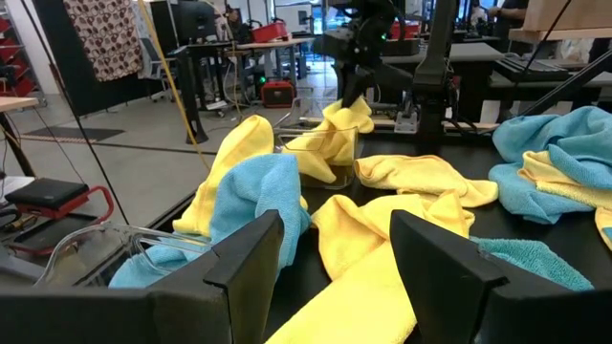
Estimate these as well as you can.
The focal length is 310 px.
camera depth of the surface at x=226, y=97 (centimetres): 478
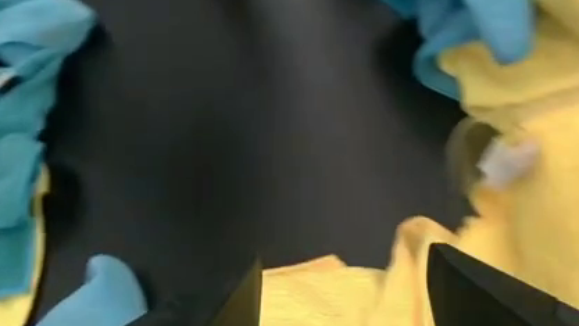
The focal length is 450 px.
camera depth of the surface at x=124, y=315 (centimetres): 31
